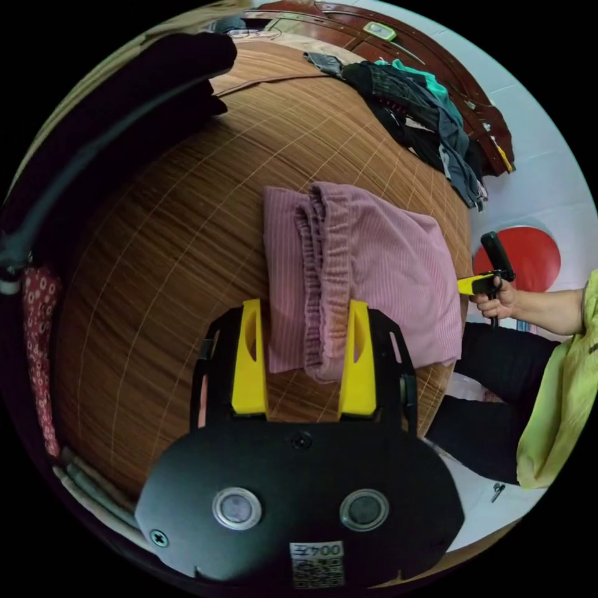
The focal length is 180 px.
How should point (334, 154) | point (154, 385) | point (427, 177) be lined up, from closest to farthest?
point (154, 385) → point (334, 154) → point (427, 177)

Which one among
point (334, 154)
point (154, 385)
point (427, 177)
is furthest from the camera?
point (427, 177)

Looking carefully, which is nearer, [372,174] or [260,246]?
[260,246]

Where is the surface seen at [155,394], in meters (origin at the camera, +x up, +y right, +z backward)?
(-0.121, -0.198, -0.170)

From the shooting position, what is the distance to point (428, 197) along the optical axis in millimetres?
395

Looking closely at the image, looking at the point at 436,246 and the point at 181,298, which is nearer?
the point at 181,298

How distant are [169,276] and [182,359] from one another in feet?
0.349

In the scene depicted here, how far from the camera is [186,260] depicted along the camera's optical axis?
195 mm

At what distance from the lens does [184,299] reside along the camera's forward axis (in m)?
0.194

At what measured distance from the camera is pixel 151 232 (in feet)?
0.576

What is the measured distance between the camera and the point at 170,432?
0.560 feet

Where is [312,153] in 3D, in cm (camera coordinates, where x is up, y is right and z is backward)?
(29.1, 2.2, -26.3)

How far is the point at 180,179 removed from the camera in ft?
0.612

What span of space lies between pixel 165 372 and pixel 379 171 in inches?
22.15

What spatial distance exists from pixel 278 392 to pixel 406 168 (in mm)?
647

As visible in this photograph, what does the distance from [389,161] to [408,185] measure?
0.286ft

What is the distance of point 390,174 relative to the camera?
1.102 feet

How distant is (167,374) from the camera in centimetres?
18.0

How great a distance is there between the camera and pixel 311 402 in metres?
0.245

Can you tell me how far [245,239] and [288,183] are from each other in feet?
0.403

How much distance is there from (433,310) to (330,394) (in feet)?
0.863

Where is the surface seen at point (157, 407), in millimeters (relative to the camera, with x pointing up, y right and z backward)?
(-141, -198, -169)
